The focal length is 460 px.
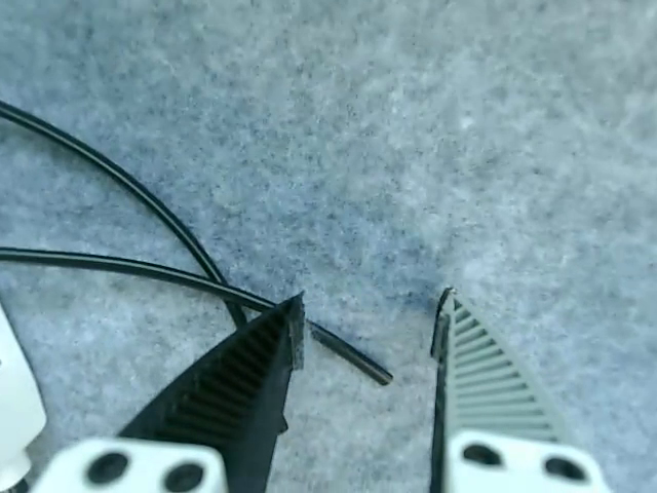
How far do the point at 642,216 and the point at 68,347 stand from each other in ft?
0.53

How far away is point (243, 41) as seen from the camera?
0.375 ft

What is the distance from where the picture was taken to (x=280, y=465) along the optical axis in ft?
0.46

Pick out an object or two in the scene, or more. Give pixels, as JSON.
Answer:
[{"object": "black cord", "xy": [133, 268]}]

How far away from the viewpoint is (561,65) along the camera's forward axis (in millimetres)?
113

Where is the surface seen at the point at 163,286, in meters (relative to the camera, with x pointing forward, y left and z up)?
(0.129, 0.046, -0.011)

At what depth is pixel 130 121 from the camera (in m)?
0.12

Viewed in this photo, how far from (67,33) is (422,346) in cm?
12.3

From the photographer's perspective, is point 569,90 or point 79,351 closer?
point 569,90

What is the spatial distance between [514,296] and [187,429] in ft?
0.29

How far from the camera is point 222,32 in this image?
4.49 inches

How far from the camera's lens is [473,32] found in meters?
0.11

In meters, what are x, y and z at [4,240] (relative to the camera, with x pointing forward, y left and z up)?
(0.128, 0.089, 0.002)

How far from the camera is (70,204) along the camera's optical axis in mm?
125

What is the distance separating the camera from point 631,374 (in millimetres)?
129

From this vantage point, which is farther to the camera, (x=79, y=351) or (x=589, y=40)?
(x=79, y=351)

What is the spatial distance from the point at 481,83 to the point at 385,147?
2.8 centimetres
